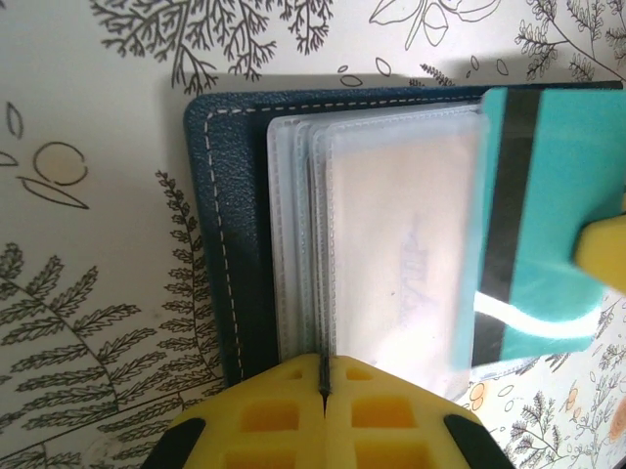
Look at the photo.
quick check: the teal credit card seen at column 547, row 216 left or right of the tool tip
right

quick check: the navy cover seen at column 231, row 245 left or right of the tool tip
left

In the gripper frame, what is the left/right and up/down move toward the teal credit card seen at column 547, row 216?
right: 0.068 m, then up: 0.027 m

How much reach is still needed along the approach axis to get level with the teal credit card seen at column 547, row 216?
0.036 m

